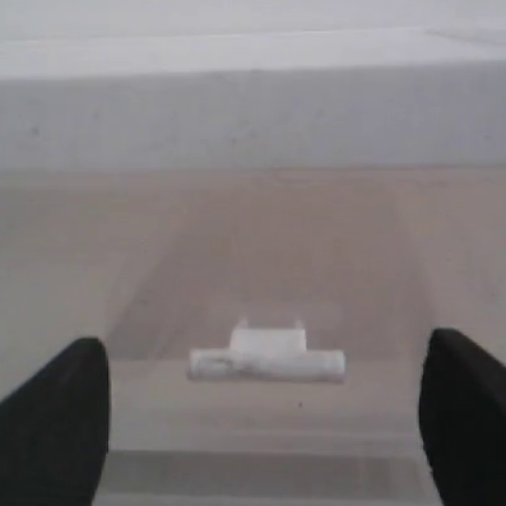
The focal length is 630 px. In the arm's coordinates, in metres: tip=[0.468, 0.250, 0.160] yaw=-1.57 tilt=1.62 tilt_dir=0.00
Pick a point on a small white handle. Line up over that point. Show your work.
Small white handle: pixel (267, 362)
Going straight down, the gripper lands at: (266, 377)
Gap right in the image ≈ 0.000 m
Gap up in the image ≈ 0.002 m
Image right, in the arm's axes = (cos(yaw), sin(yaw)) = (cos(-1.57), sin(-1.57)) = (0.001, -1.000)
Image up, in the arm's axes = (-sin(yaw), cos(yaw)) = (1.000, 0.001)
Move = gap right * image right + gap up * image up = 0.000 * (0.001, -1.000) + 0.002 * (1.000, 0.001) = (0.002, 0.000) m
Target = tip + move = (0.468, 0.250) + (0.002, 0.000) = (0.470, 0.250) m
Length of the move = sqrt(0.002^2 + 0.000^2) = 0.002 m
Lined up before moving (within 0.02 m)? 0.002 < 0.02, so yes
